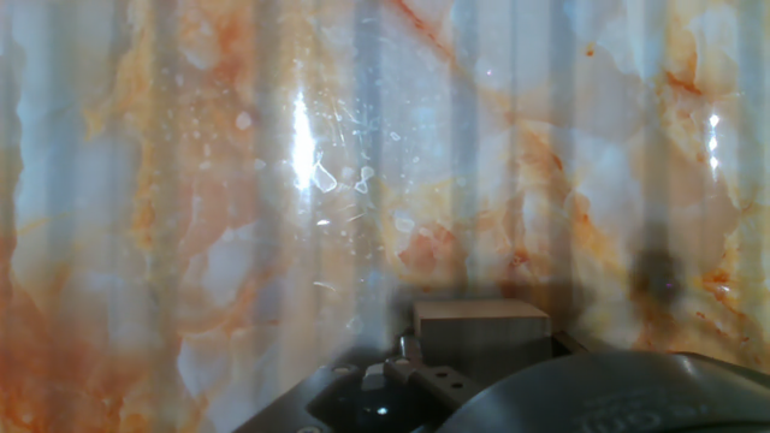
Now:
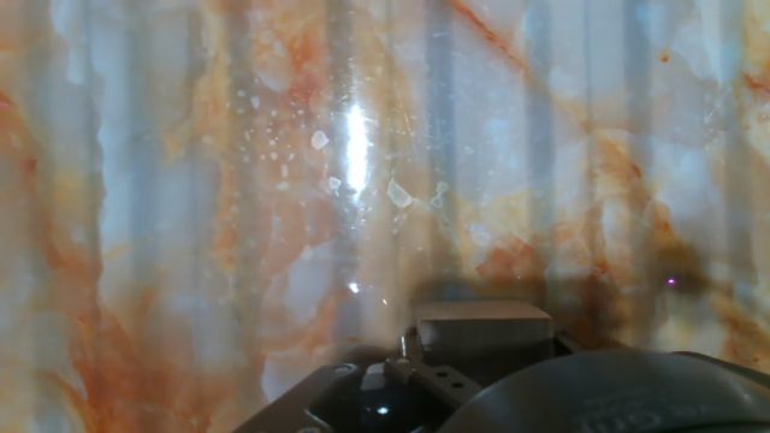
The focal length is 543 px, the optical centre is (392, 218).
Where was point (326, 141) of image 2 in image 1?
[251, 122]
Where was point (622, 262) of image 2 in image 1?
[541, 252]
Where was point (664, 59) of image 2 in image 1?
[589, 53]
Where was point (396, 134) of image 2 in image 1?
[322, 117]
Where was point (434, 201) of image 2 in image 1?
[359, 186]
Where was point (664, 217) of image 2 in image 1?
[584, 208]
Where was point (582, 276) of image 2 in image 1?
[502, 264]
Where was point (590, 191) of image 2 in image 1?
[512, 181]
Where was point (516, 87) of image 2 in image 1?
[443, 75]
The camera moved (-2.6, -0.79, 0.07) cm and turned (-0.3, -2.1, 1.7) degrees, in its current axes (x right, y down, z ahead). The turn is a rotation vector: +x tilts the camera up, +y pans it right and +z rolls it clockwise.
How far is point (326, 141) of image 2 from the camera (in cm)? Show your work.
In image 1: (251, 122)
Lens distortion: small
With the camera's turn undone = (251, 122) rotated by (0.3, 2.1, -1.7) degrees = (269, 124)
Shift in x = 269 − 326 = -57 px
Pixels from centre = 269 − 392 = -123 px
Depth = (focal length × move right − pixels from centre × move ahead) / shift = (543 × (-2.6) − (-123) × 0.07) / (-57) = (-1411.8 − (-8.61)) / (-57) = -1403.19 / (-57) = 24.6 cm
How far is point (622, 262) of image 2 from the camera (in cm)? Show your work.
In image 1: (541, 252)
Lens distortion: small
With the camera's turn undone = (541, 252) rotated by (0.3, 2.1, -1.7) degrees = (563, 245)
Shift in x = 563 − 622 = -59 px
Pixels from centre = 563 − 392 = 171 px
Depth = (focal length × move right − pixels from centre × move ahead) / shift = (543 × (-2.6) − 171 × 0.07) / (-59) = (-1411.8 − 11.97) / (-59) = -1423.77 / (-59) = 24.1 cm
